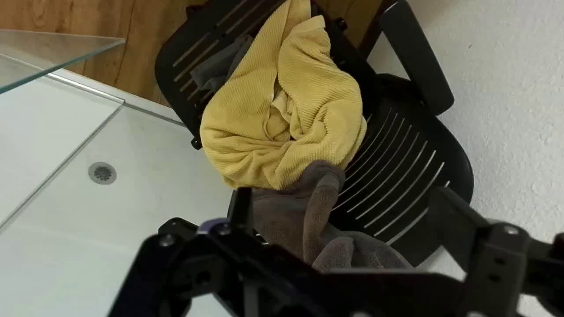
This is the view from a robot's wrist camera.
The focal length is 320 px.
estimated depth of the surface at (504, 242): 109 millimeters
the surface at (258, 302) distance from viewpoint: 99 millimeters
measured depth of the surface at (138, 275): 92 millimeters
